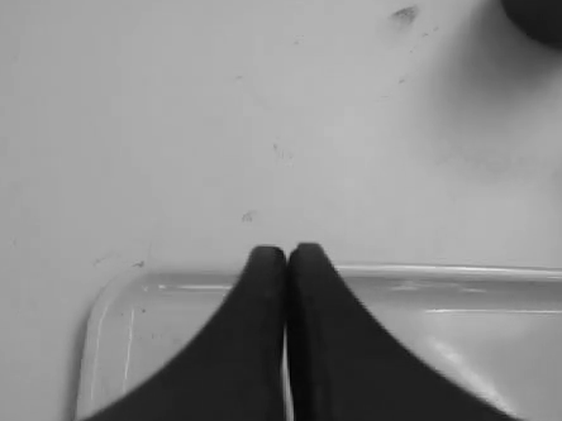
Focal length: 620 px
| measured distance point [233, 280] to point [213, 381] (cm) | 23 |
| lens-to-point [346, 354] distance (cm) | 8 |
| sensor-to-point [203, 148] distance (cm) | 32 |
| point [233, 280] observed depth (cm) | 30 |
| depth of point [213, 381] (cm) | 7 |
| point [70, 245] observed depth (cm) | 30 |
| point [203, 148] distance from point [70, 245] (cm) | 8 |
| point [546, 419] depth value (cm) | 30 |
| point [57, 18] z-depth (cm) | 34 |
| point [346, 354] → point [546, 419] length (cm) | 26 |
